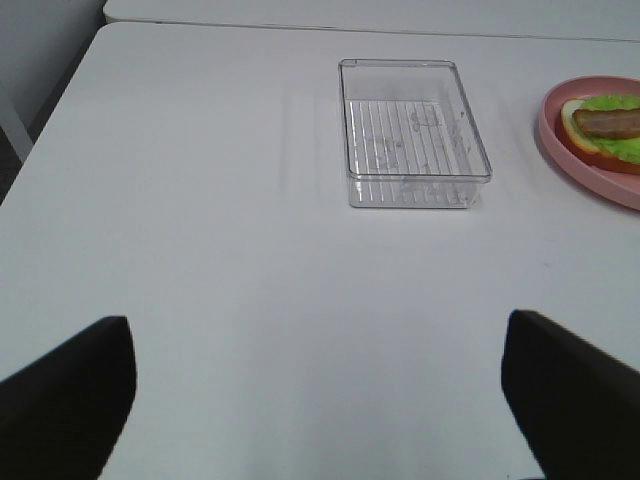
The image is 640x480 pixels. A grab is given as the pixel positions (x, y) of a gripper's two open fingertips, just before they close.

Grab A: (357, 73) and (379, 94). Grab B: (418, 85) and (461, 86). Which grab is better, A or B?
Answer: A

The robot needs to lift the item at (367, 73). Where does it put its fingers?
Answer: [[439, 141], [488, 140]]

